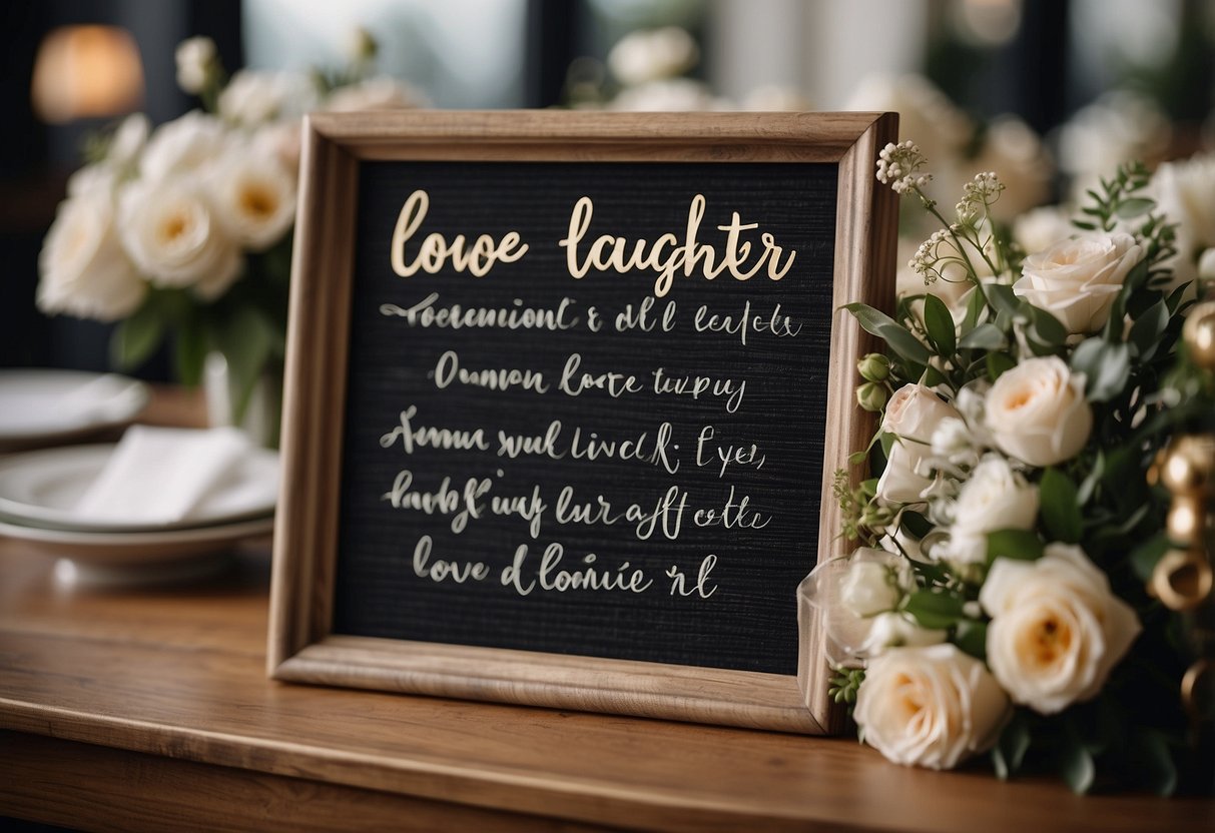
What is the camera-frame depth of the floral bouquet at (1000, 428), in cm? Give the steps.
Edges: (1119, 169), (1090, 792)
Physical span parallel to the image plane ≈ 37.4 cm
Apparent span = sqrt((1119 - 1090)^2 + (792 - 169)^2) = 624 px
Focal length ≈ 1040 px
Depth = focal length * physical span / apparent span = 1040 * 37.4 / 624 = 62.3 cm
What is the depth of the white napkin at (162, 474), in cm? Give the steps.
Edges: (75, 515), (250, 441)
Physical span parallel to the image plane ≈ 20.4 cm
Apparent span = sqrt((250 - 75)^2 + (515 - 441)^2) = 190 px
Depth = focal length * physical span / apparent span = 1040 * 20.4 / 190 = 111.7 cm
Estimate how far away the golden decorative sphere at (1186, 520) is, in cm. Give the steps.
Edges: (1186, 496), (1186, 545)
Physical span parallel to the image plane ≈ 2.7 cm
Apparent span = 545 - 496 = 49 px
Depth = focal length * physical span / apparent span = 1040 * 2.7 / 49 = 57.3 cm
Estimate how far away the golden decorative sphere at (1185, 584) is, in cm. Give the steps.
Edges: (1203, 555), (1162, 603)
Physical span parallel to the image plane ≈ 3.4 cm
Apparent span = sqrt((1203 - 1162)^2 + (603 - 555)^2) = 63 px
Depth = focal length * physical span / apparent span = 1040 * 3.4 / 63 = 56.1 cm
